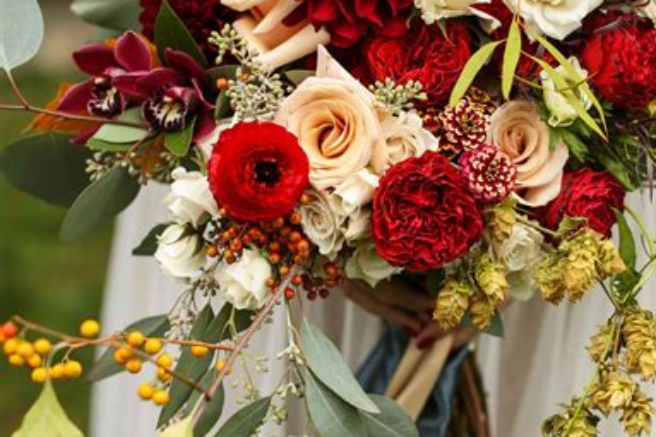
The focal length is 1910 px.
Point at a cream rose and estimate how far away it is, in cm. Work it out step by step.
Location: (334, 125)
Opposite edges: (319, 52), (353, 173)
Size in pixels = √((353 − 319)² + (173 − 52)²) = 126 px
Actual size ≈ 8.0 cm
Depth = focal length × actual size ÷ size in pixels = 1910 × 8.0 ÷ 126 = 121.3 cm
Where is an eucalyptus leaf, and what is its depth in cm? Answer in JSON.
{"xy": [334, 419], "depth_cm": 118.8}
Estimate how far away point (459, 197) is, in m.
1.21
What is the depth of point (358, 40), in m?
1.27
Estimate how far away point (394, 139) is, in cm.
123.4
